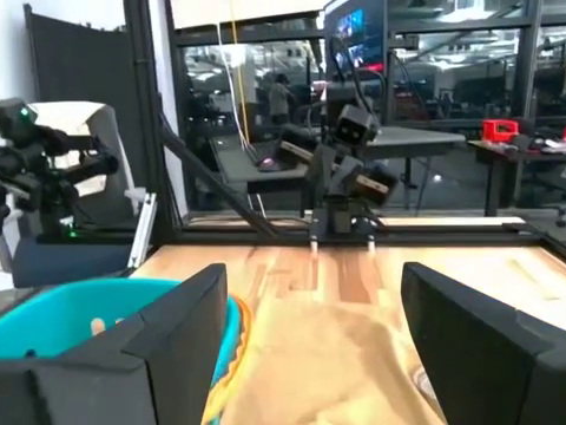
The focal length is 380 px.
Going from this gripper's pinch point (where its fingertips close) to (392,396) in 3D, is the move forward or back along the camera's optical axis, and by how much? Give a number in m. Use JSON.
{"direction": "forward", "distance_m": 0.249}

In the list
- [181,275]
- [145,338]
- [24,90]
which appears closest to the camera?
[145,338]

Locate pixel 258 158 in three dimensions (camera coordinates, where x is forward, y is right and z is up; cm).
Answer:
(132.8, -8.4, 18.6)

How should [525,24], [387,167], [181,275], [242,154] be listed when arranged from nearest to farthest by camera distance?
[387,167] → [181,275] → [242,154] → [525,24]

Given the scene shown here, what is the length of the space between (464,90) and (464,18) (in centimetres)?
60.4

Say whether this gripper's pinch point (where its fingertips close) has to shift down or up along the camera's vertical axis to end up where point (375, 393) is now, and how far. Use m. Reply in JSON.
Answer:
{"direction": "down", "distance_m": 0.154}

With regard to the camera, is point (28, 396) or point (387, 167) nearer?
point (28, 396)

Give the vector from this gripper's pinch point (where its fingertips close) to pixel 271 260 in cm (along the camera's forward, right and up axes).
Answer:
(57.7, -3.0, -6.7)

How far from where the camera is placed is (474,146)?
106.03 inches

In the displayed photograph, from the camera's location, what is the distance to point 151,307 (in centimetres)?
7.7

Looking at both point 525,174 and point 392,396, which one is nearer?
point 392,396

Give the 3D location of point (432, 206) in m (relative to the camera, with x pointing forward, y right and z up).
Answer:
(3.730, 1.453, 0.064)

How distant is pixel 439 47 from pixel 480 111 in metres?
0.686

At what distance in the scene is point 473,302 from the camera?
78 millimetres

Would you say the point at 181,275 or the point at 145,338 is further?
the point at 181,275

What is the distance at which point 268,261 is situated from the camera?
687 millimetres

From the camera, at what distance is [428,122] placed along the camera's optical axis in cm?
357.0

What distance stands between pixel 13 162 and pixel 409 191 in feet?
11.132

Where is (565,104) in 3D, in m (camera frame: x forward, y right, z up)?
(3.270, 2.431, 0.930)

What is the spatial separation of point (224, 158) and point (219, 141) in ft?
8.140

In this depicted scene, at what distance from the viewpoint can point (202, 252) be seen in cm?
73.7

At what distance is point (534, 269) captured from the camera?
0.612 metres

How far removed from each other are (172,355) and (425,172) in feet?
12.348

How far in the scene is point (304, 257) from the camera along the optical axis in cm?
69.2

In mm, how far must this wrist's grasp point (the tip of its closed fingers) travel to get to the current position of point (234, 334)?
231

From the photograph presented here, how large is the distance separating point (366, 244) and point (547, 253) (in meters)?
0.314

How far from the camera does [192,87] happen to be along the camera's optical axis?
12.225 feet
